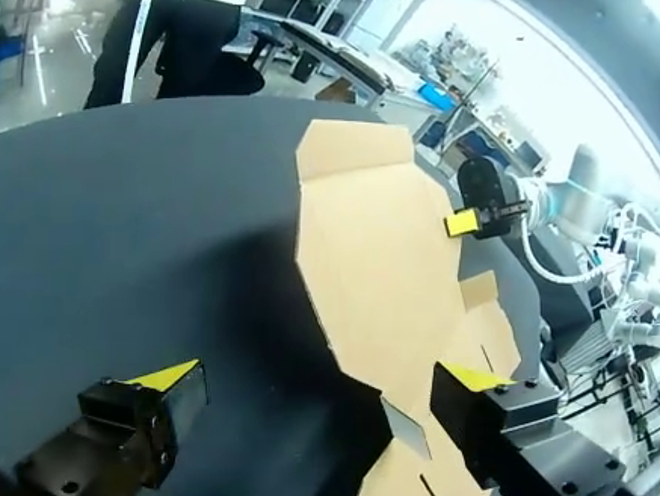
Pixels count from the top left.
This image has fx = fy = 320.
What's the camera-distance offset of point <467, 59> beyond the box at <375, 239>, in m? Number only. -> 3.53
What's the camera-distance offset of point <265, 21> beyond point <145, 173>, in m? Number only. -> 2.10
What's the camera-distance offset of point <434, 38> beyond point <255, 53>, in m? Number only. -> 2.40
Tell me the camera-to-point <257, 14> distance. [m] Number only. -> 2.18
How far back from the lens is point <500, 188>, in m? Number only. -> 0.38
